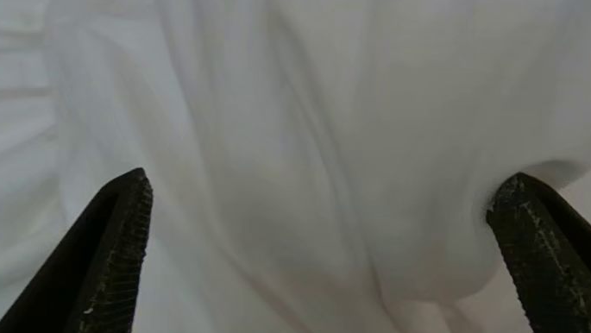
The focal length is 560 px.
Relative to the camera, is the surface at x=78, y=133 farther off than the surface at x=464, y=179? (Y/N) Answer: Y
Compute the depth of the surface at x=70, y=112 in camera coordinates. In cm, please. Answer: Seen from the camera, the surface at x=70, y=112 lies at a depth of 20.7 cm.
Along the viewing direction, how far away is the surface at x=333, y=217, in cm? Answer: Relative to the camera, the surface at x=333, y=217 sits at a depth of 14.1 cm.
What depth would a depth sensor at the camera report for the surface at x=294, y=280, in cm? Answer: The surface at x=294, y=280 has a depth from the camera of 15.9 cm.
Quick one: depth of the surface at x=267, y=245, in cm? Answer: The surface at x=267, y=245 is at a depth of 15.6 cm.
Give me the range from the camera to the surface at x=198, y=325. In cm, please. Answer: The distance from the camera to the surface at x=198, y=325 is 16.8 cm.
Could you tell me how far apart the surface at x=198, y=325 and the surface at x=70, y=112 really are, in cm? Answer: The Euclidean distance from the surface at x=198, y=325 to the surface at x=70, y=112 measures 9.6 cm.
